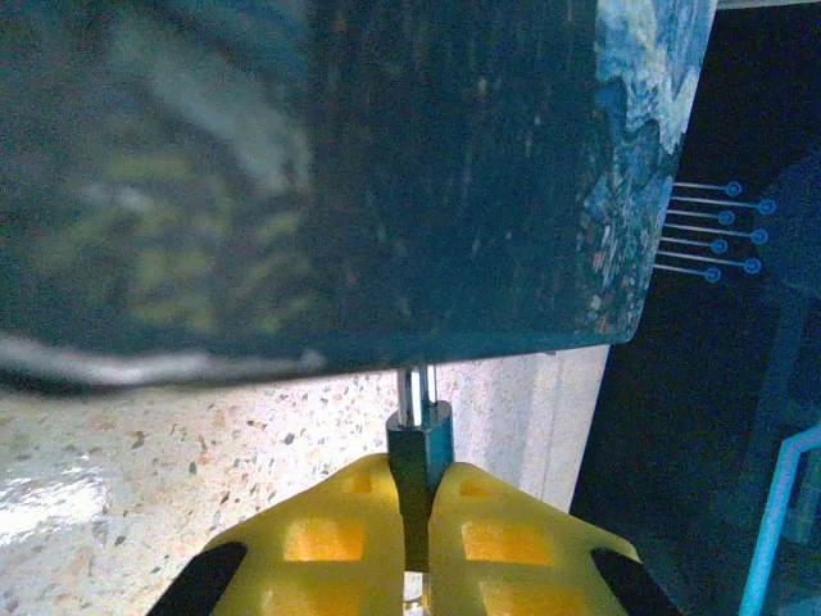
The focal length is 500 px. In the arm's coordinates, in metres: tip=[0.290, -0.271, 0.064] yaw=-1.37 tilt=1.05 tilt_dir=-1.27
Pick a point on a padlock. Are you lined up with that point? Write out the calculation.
Padlock: at (421, 449)
Spot straight below the gripper: (226, 409)
Gap right in the picture ≈ -0.004 m
Gap up in the picture ≈ 0.013 m, ignoring height (the point only appears below the landing spot because of the viewpoint)
Picture right, in the arm's axes = (cos(yaw), sin(yaw)) = (cos(-1.37), sin(-1.37)) = (0.199, -0.980)
Picture up, in the arm's axes = (-sin(yaw), cos(yaw)) = (0.980, 0.199)
Move = gap right × picture right + gap up × picture up = -0.004 × (0.199, -0.980) + 0.013 × (0.980, 0.199) = (0.012, 0.007) m
Goal = tip + move = (0.290, -0.271) + (0.012, 0.007) = (0.302, -0.264) m
Distance to move = √(0.012² + 0.007²) = 0.014 m
Lined up (within 0.02 m)? 0.014 < 0.02, so yes
